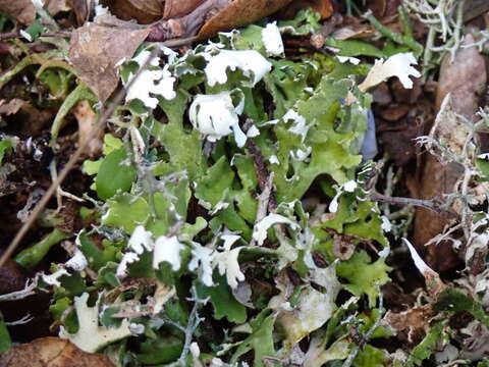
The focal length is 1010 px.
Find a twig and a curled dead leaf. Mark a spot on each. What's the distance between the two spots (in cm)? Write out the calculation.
Twig: at (259, 165), depth ≈ 17.8 cm
Curled dead leaf: at (438, 173), depth ≈ 19.4 cm
Offset in the image plane ≈ 3.5 cm
Depth offset = 19.4 - 17.8 = 1.6 cm
Total distance = √(offset in the image plane² + depth offset²) = √(3.5² + 1.6²) = 3.8 cm
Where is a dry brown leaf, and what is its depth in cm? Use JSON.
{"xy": [103, 53], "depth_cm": 18.4}
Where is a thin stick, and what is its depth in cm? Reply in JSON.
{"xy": [413, 202], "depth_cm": 18.3}
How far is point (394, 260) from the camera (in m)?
0.19
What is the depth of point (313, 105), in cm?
17.8
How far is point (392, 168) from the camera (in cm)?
20.1
